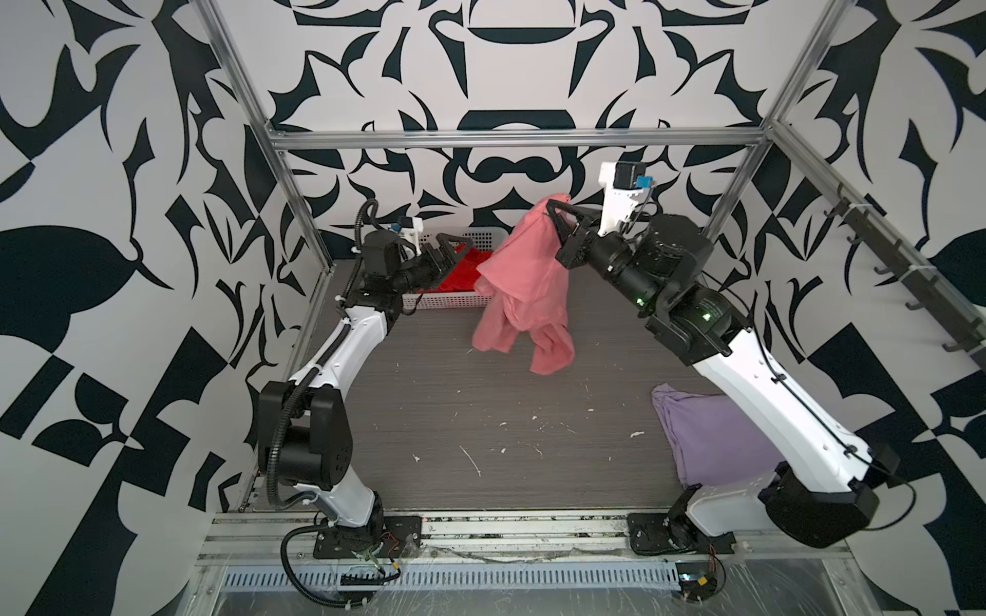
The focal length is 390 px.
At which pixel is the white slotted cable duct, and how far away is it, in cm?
(592, 573), 71.5 cm
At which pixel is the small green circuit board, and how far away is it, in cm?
(696, 578), 71.9 cm
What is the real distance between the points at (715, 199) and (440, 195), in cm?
78.4
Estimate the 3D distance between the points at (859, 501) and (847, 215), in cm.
56.2
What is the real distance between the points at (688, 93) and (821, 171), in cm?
32.1
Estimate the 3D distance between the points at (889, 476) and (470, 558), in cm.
63.5
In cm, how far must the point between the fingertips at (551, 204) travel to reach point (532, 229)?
5.0
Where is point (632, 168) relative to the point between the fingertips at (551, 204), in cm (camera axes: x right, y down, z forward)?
7.9, -1.4, -11.5
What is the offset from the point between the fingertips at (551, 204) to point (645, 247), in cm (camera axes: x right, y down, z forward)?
8.5, 8.2, -13.8
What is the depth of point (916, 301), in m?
0.59
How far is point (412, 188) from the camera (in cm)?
109.1
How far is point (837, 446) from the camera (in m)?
0.40
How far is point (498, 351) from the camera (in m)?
1.01
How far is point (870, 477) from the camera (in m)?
0.39
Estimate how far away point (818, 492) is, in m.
0.42
